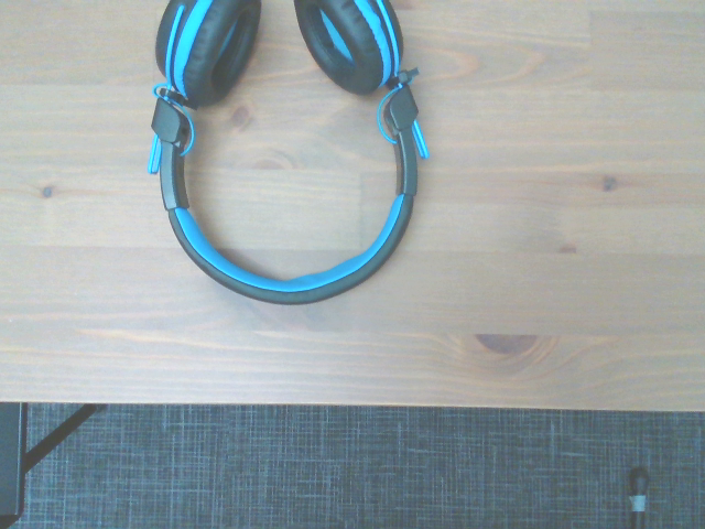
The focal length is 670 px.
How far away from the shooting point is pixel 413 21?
0.382m

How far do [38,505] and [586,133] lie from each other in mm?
1087

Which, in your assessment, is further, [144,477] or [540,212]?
[144,477]

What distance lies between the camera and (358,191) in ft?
1.235

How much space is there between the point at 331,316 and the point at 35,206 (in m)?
0.176

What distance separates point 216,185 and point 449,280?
0.142m

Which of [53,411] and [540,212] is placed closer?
[540,212]

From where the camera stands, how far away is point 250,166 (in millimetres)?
377

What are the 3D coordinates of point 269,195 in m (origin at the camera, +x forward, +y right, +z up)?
(0.376, -0.048, 0.036)

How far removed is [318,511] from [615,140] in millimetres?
897

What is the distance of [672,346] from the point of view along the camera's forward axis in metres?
0.370

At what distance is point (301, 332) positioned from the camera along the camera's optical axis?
37.2 cm

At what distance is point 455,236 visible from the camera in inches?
14.73

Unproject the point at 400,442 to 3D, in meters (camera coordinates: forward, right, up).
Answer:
(1.112, 0.077, -0.305)

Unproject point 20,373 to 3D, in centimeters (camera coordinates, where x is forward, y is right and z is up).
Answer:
(37.2, -18.4, -6.3)

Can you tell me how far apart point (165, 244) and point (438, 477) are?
85.6 centimetres

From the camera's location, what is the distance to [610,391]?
369 millimetres

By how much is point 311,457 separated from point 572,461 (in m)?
0.431

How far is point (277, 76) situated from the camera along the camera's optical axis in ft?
1.247

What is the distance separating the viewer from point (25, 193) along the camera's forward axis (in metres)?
0.378
